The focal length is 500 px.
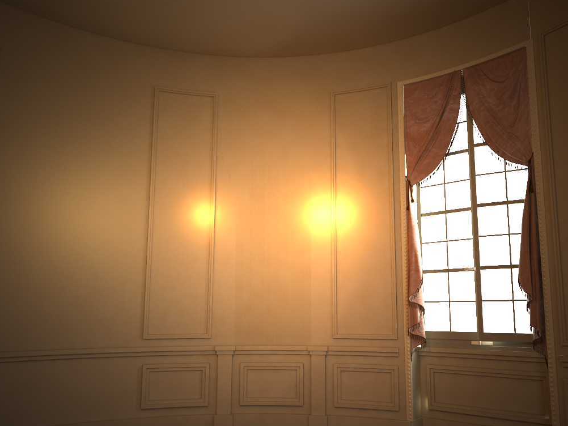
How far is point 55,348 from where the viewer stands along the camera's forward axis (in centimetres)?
496

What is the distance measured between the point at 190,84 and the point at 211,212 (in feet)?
5.04

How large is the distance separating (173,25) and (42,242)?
103 inches

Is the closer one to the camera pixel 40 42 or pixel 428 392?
pixel 428 392

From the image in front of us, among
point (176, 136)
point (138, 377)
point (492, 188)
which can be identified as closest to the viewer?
point (492, 188)

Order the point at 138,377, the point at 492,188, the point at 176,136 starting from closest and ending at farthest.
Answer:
1. the point at 492,188
2. the point at 138,377
3. the point at 176,136

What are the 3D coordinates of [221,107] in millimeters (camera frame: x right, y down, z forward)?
(-721, -1225, 5986)

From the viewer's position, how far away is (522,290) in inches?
169

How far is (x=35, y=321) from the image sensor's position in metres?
4.91

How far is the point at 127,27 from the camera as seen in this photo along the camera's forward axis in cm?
557

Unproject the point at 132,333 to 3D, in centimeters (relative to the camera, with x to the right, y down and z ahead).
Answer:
(-158, 127, 530)

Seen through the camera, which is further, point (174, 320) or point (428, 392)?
point (174, 320)

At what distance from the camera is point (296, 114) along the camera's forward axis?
234 inches

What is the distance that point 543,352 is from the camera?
4356 millimetres

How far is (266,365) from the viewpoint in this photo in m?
5.39

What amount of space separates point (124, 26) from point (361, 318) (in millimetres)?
4011

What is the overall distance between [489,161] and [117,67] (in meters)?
4.12

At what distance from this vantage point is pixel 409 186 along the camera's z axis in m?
5.30

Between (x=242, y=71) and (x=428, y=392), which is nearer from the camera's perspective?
(x=428, y=392)

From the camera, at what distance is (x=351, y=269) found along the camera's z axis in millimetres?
5420

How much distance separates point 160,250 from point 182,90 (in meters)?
1.87

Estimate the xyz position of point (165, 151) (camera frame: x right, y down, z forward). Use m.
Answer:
(-1.33, -0.69, 5.77)

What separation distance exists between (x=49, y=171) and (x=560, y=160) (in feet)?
15.9
